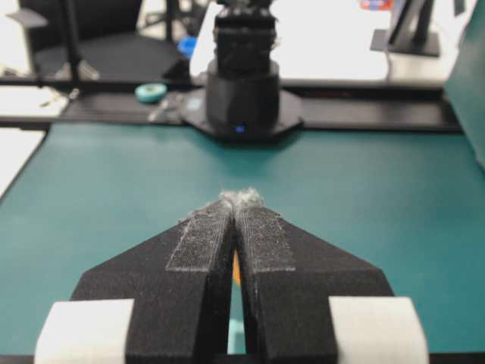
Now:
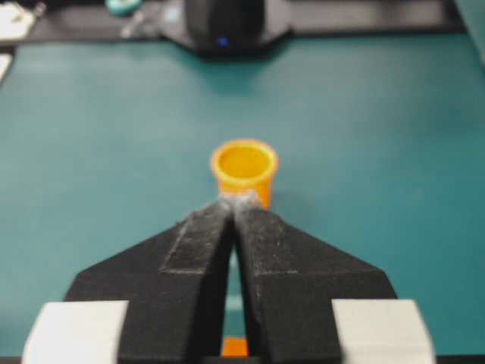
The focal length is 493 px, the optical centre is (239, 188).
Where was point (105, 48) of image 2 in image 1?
[131, 130]
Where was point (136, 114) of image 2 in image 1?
[156, 189]
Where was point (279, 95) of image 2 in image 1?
[289, 180]
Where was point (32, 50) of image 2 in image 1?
[64, 127]
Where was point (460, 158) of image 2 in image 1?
[459, 246]
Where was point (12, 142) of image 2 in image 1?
[38, 207]
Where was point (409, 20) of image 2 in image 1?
[410, 120]
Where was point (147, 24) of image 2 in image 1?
[171, 111]
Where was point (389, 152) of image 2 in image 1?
[391, 236]
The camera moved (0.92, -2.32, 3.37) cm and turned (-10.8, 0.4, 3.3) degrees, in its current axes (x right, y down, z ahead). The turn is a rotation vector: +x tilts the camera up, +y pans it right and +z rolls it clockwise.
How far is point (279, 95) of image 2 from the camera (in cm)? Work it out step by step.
Match in image 1: (289, 180)
Lens distortion: small
Without the rotation = (289, 180) rotated by (10.8, -0.4, -3.3) degrees = (283, 83)
Parallax in y = 83 - 95 = -12 px
Pixels from centre = 83 - 188 = -105 px
Depth = (focal length * move down - pixels from centre * move ahead) / parallax = (493 * (-2.32) - (-105) * 3.37) / (-12) = (-1143.76 - (-353.85)) / (-12) = -789.91 / (-12) = 65.8 cm
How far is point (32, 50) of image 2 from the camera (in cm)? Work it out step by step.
Match in image 1: (64, 127)
Lens distortion: small
Without the rotation = (64, 127) rotated by (10.8, -0.4, -3.3) degrees = (47, 40)
Parallax in x = 47 - 32 = 15 px
Pixels from centre = 47 - 239 = -192 px
Depth = (focal length * move right - pixels from centre * move ahead) / parallax = (493 * 0.92 - (-192) * 3.37) / 15 = (453.56 - (-647.04)) / 15 = 1100.6 / 15 = 73.4 cm
